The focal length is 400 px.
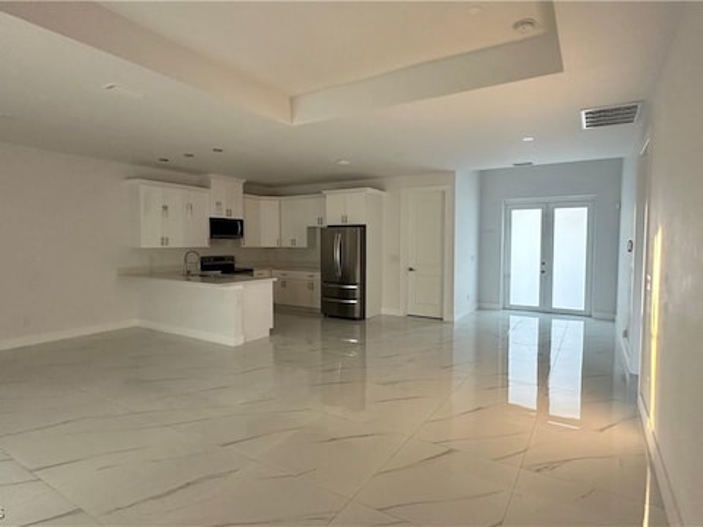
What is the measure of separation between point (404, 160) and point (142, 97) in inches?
138

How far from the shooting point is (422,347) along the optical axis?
531cm

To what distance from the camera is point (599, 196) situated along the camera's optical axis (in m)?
7.15

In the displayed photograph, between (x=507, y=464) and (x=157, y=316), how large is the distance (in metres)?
5.80

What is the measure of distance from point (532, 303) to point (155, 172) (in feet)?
24.4

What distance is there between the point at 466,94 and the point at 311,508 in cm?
308

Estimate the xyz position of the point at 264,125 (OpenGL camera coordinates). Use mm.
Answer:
(-868, 1412, -4190)

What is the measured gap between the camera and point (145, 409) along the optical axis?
11.6ft

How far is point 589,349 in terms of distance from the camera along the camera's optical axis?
5123 mm

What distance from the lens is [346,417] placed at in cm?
326

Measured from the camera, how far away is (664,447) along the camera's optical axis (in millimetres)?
2202

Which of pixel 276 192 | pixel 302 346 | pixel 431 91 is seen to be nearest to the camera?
pixel 431 91

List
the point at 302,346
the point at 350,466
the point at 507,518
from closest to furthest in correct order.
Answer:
the point at 507,518 → the point at 350,466 → the point at 302,346

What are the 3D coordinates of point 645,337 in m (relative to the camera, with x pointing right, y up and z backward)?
(2.50, -0.63, -3.19)

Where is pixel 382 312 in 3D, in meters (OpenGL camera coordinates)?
(0.64, -0.95, -7.79)

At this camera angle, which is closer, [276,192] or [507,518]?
[507,518]

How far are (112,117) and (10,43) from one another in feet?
4.84

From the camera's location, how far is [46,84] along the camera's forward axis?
333cm

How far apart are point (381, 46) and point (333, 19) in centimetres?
49

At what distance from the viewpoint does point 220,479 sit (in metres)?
2.48

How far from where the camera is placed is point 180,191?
23.0 feet

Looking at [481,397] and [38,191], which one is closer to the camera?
[481,397]
